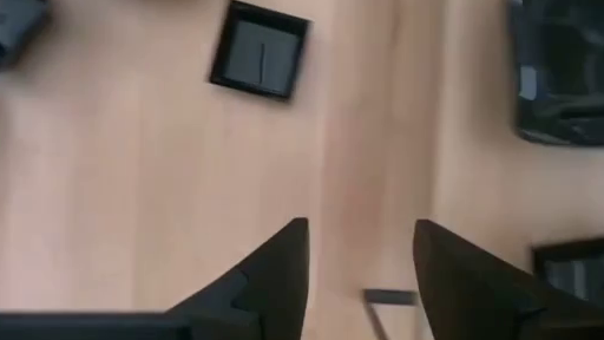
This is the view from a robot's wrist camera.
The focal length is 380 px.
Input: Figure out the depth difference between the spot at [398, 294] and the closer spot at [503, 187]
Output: Close to 15 centimeters.
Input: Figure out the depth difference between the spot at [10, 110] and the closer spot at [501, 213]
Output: Close to 15 centimeters.
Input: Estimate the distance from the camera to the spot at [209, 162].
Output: Roughly 30 centimeters.
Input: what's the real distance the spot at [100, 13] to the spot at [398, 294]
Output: About 31 centimeters, straight-line.
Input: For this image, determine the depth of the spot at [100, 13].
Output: Looks like 30 centimeters.
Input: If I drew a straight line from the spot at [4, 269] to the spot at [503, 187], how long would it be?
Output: Around 34 centimeters, point to point.
